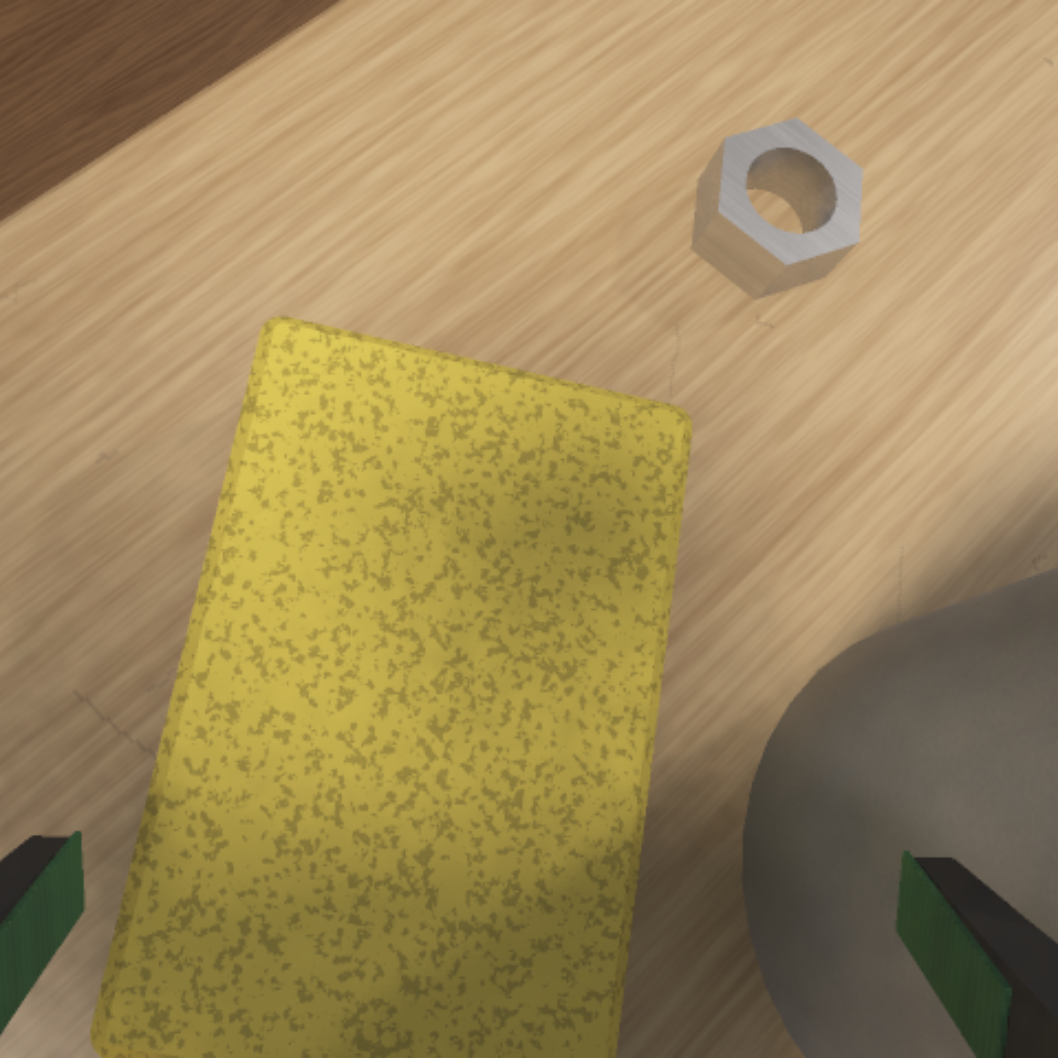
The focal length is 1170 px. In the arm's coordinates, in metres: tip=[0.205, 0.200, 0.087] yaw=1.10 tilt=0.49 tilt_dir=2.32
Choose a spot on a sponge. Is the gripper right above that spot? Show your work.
Sponge: at (406, 719)
Spot straight below the gripper: (437, 872)
Gap right in the picture ≈ -0.005 m
Gap up in the picture ≈ 0.019 m
Picture right, in the arm's axes = (cos(yaw), sin(yaw)) = (cos(1.10), sin(1.10)) = (0.454, 0.891)
Picture up, in the arm's axes = (-sin(yaw), cos(yaw)) = (-0.891, 0.454)
Move = gap right × picture right + gap up × picture up = -0.005 × (0.454, 0.891) + 0.019 × (-0.891, 0.454) = (-0.019, 0.004) m
Target = tip + move = (0.205, 0.200) + (-0.019, 0.004) = (0.186, 0.204) m
Length of the move = √((-0.019)² + 0.004²) = 0.019 m
Lined up (within 0.02 m)? 0.019 < 0.02, so yes
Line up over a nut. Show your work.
Nut: at (792, 179)
Spot straight below the gripper: (437, 872)
Gap right in the picture ≈ 0.065 m
Gap up in the picture ≈ 0.122 m
Picture right, in the arm's axes = (cos(yaw), sin(yaw)) = (cos(1.10), sin(1.10)) = (0.454, 0.891)
Picture up, in the arm's axes = (-sin(yaw), cos(yaw)) = (-0.891, 0.454)
Move = gap right × picture right + gap up × picture up = 0.065 × (0.454, 0.891) + 0.122 × (-0.891, 0.454) = (-0.079, 0.113) m
Target = tip + move = (0.205, 0.200) + (-0.079, 0.113) = (0.126, 0.313) m
Length of the move = √((-0.079)² + 0.113²) = 0.138 m
Lined up before the move (within 0.02 m)? 0.138 ≥ 0.02, so no
